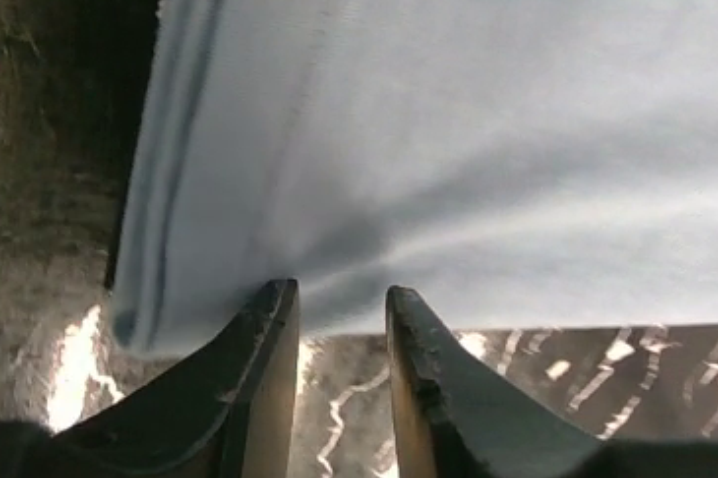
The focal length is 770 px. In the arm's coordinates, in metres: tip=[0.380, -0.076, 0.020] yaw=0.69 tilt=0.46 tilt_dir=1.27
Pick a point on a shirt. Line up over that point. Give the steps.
Shirt: at (565, 18)
Spot straight below the gripper: (321, 266)
Gap right in the picture ≈ 0.049 m
Gap up in the picture ≈ 0.047 m
Picture right, in the arm's axes = (cos(yaw), sin(yaw)) = (cos(0.69), sin(0.69)) = (0.771, 0.637)
Picture up, in the arm's axes = (-sin(yaw), cos(yaw)) = (-0.637, 0.771)
Move = gap right × picture right + gap up × picture up = 0.049 × (0.771, 0.637) + 0.047 × (-0.637, 0.771) = (0.008, 0.067) m
New position = tip + move = (0.380, -0.076) + (0.008, 0.067) = (0.388, -0.009) m
Length of the move = √(0.008² + 0.067²) = 0.067 m
Lined up to begin with (within 0.02 m)? 0.067 ≥ 0.02, so no
